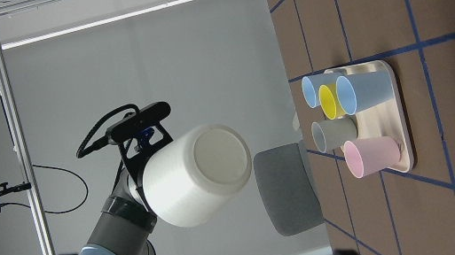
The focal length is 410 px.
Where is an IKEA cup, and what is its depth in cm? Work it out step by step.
Location: (369, 156)
Edge pixels: (346, 160), (399, 151)
Size in the image = sqrt((399 - 346)^2 + (160 - 151)^2) = 54 px
Actual size ≈ 10.3 cm
Distance from the camera = focal length * actual size / size in the image = 410 * 10.3 / 54 = 78.2 cm
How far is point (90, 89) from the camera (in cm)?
260.9
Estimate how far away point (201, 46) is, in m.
2.61
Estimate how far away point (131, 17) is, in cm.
260.5
